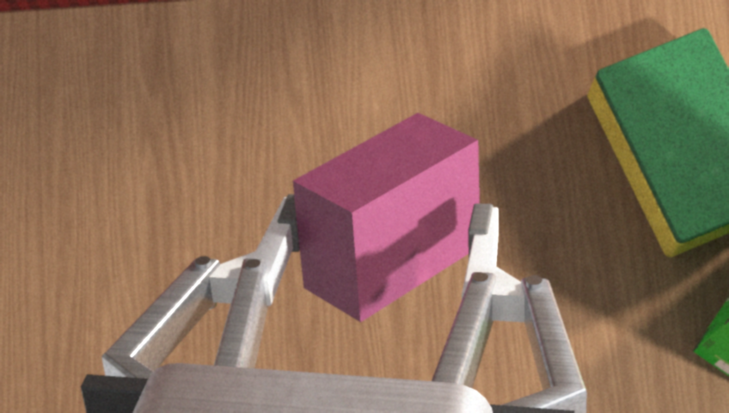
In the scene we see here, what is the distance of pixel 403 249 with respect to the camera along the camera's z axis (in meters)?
0.450

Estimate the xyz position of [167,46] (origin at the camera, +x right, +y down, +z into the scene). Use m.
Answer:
(-0.109, -0.089, 0.827)

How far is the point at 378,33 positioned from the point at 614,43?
13.1cm

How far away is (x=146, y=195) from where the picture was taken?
803mm

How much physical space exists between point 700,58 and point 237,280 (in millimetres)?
433

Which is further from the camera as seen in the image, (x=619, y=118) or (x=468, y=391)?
(x=619, y=118)

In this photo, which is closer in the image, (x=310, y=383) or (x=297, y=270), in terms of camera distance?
(x=310, y=383)

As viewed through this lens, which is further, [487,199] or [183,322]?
[487,199]

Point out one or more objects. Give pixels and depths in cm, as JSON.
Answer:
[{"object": "sponge", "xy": [671, 136], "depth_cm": 77.6}]

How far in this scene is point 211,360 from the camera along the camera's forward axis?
77.9 cm

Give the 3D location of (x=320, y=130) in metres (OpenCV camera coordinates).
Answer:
(-0.024, -0.041, 0.814)

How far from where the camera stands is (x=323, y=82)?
821mm

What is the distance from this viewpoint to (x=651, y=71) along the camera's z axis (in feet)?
2.578

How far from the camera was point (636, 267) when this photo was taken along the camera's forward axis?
0.793 meters

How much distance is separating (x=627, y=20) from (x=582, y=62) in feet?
0.120

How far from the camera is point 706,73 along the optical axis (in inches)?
30.93

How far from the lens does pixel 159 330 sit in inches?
16.17

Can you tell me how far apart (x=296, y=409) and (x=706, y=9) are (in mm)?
549
